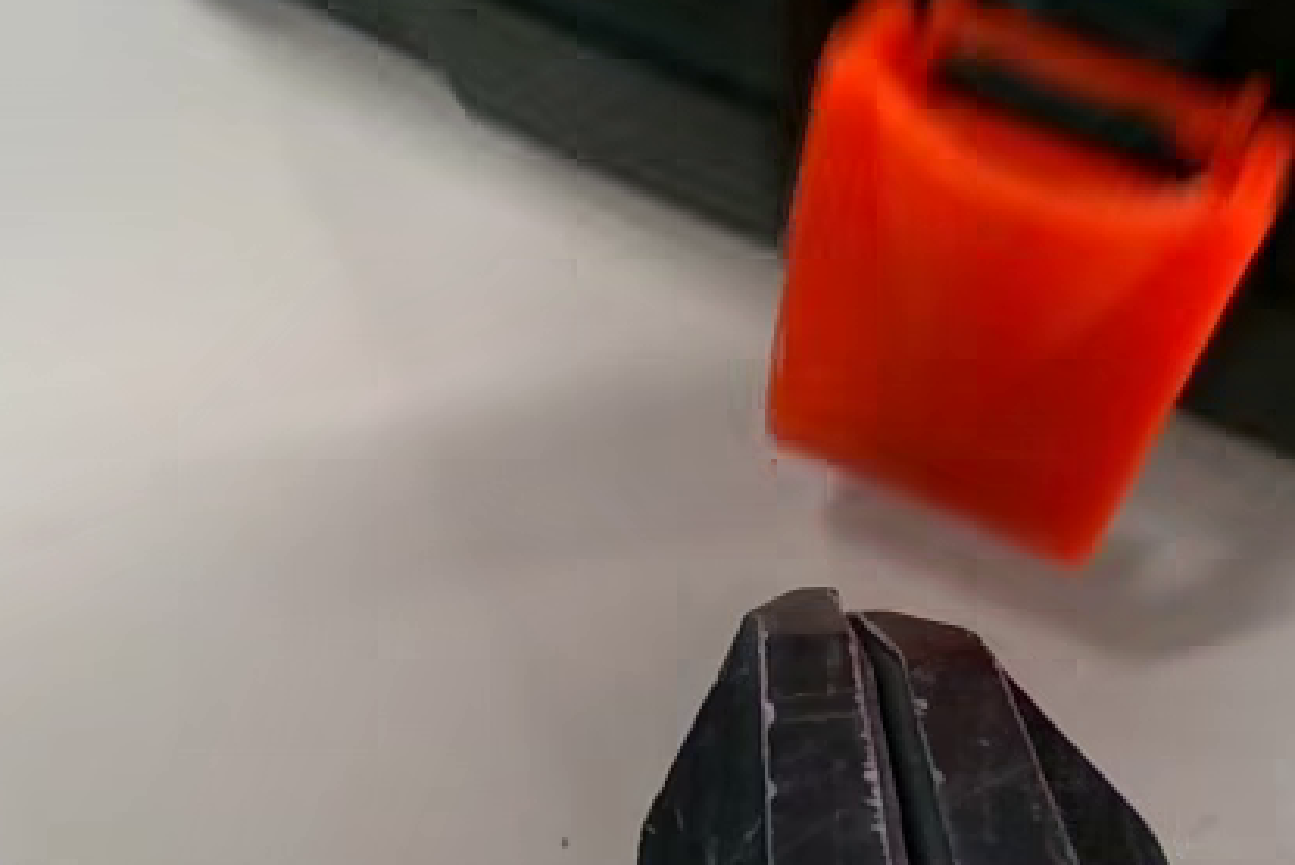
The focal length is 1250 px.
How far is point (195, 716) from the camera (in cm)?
10.9
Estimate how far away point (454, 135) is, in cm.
12.8
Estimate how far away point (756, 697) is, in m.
0.077
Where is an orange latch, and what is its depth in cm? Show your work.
Location: (1018, 263)
Opposite edges: (900, 490), (1087, 41)
Apparent size = √((1087 - 900)² + (490 - 41)²) = 486 px
Physical size ≈ 3.0 cm
Depth = focal length × physical size / apparent size = 1250 × 3.0 / 486 = 7.7 cm
